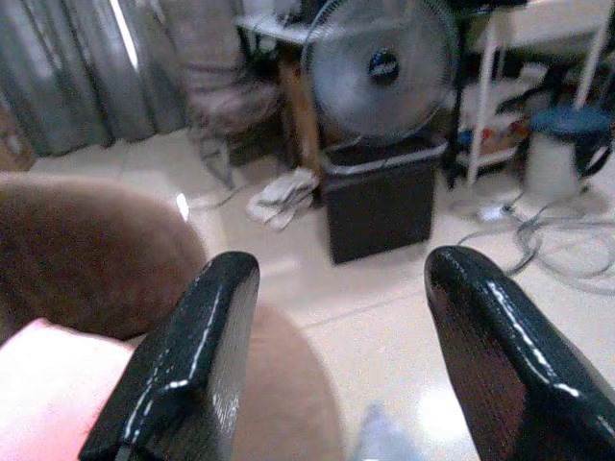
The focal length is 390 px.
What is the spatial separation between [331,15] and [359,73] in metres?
0.171

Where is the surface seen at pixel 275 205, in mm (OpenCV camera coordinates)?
(-142, -101, 1623)

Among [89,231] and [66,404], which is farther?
[89,231]

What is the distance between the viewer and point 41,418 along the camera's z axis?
45.0 centimetres

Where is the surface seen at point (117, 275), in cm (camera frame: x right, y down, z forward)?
(-32.0, 7.6, 65.5)

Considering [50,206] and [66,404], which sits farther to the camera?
[50,206]

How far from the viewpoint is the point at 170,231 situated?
0.691 meters

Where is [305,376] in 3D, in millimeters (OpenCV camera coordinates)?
(-7, 228, 607)

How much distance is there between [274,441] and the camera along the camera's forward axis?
51.1 centimetres

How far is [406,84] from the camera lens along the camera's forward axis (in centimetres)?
115.0

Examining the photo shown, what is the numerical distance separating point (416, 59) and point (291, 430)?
102.1 cm

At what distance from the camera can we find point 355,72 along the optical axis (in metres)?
1.114

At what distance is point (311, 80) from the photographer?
113.5cm

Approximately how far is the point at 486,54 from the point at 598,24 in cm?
44.0

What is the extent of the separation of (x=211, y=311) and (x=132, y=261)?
2.134 ft

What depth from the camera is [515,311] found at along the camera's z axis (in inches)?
2.66

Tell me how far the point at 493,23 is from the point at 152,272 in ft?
4.401

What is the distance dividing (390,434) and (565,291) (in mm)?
864

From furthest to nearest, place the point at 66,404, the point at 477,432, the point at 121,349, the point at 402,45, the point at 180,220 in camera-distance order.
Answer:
the point at 402,45
the point at 180,220
the point at 121,349
the point at 66,404
the point at 477,432

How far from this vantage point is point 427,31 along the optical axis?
1106 mm

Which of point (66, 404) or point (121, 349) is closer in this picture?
point (66, 404)

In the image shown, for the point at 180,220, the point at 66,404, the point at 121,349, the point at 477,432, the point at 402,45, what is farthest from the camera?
the point at 402,45

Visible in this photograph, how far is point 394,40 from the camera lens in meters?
1.099
